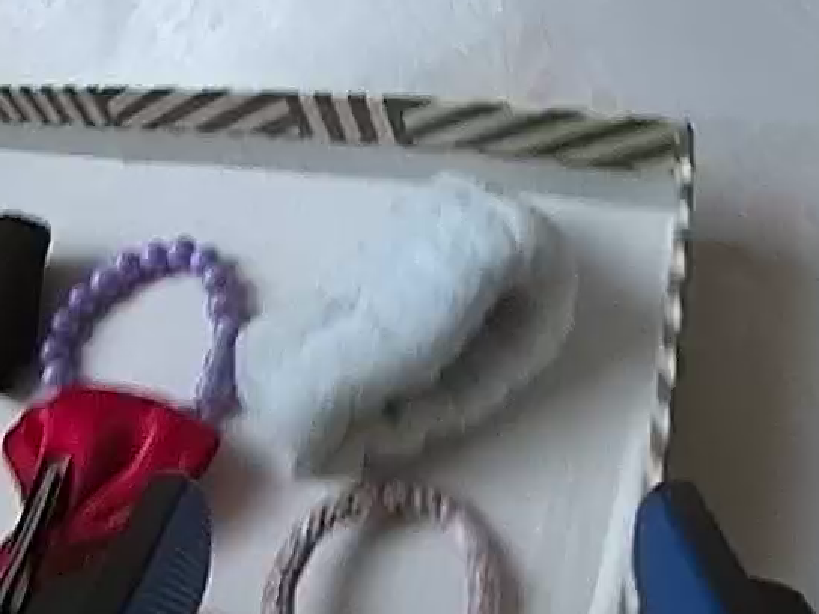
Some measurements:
Question: If this photo were rotated a quarter turn anticlockwise, which part would the red bow seen at 116,441 end up in, top or bottom?
Answer: bottom

Question: Hooking the red bow seen at 116,441 and towing it rightward across the picture would take it which way, toward the centre or away from the centre?
Answer: toward the centre

Question: Using the usual image convention with the origin at the top-left corner, which has a greater row index: the red bow seen at 116,441 or the white fluffy scrunchie seen at 458,298?
Answer: the red bow

Question: If the robot collected items in top-down order as shown in the photo, which of the red bow seen at 116,441 or the white fluffy scrunchie seen at 458,298 would be collected earlier?
Answer: the white fluffy scrunchie

